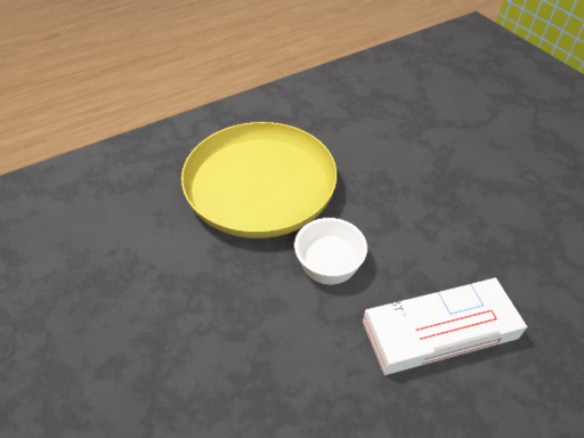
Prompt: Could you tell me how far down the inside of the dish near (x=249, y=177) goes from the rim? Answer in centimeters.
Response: around 1.8 cm

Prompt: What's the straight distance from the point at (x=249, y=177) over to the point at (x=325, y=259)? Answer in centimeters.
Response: around 12.4 cm

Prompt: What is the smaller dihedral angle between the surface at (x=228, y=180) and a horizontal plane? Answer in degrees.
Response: around 0 deg

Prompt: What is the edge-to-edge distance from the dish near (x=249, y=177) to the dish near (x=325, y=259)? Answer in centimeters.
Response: around 0.5 cm

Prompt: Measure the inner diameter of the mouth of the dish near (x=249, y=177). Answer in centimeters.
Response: around 14.7 cm

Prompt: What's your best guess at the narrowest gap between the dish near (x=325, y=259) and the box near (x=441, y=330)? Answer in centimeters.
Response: around 3.5 cm

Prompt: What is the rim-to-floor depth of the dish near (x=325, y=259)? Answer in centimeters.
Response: around 1.7 cm

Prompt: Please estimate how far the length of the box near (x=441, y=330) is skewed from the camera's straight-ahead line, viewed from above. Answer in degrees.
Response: around 74 deg

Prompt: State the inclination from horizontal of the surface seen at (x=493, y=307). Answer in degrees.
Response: around 0 deg

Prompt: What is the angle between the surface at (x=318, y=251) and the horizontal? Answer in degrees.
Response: around 0 deg

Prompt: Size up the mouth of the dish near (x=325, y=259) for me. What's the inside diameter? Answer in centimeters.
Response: around 5.6 cm

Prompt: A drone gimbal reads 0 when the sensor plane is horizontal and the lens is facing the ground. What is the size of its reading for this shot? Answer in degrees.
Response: around 40 deg

